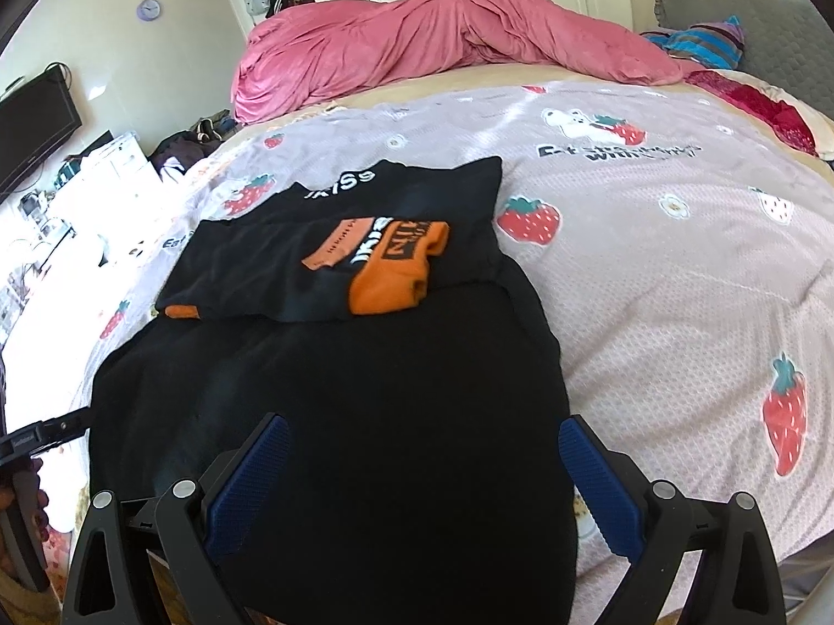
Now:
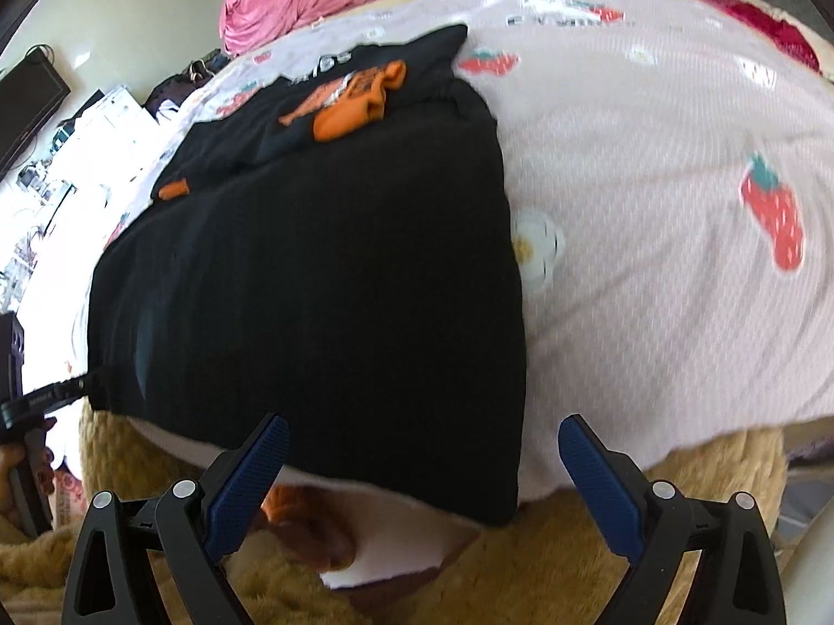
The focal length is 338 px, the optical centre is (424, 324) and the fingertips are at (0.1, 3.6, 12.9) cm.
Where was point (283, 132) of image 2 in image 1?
[312, 288]
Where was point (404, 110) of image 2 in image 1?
[447, 290]
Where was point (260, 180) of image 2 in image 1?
[291, 355]
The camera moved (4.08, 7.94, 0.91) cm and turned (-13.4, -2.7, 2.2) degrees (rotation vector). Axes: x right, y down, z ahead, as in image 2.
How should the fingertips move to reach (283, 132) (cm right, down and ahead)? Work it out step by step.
Same point in image 1: (312, 288)
Lens distortion: too large to triangulate
Depth: about 23.1 cm
Right of the camera: about -11.7 cm
Down from the camera: about -16.1 cm
Offset = (right, down, depth) - fingertips = (-11.7, -16.1, 23.1) - (0.1, 3.6, 12.9) = (-11.8, -19.7, 10.2) cm
If I closed now, would that point be between the fingertips? no
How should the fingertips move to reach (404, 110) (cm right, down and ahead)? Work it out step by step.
Same point in image 1: (447, 290)
Lens distortion: too large to triangulate
Depth: about 20.5 cm
Right of the camera: about -1.4 cm
Down from the camera: about -15.3 cm
Offset = (right, down, depth) - fingertips = (-1.4, -15.3, 20.5) - (0.1, 3.6, 12.9) = (-1.5, -18.9, 7.6) cm
If I closed now, would that point be between the fingertips? no
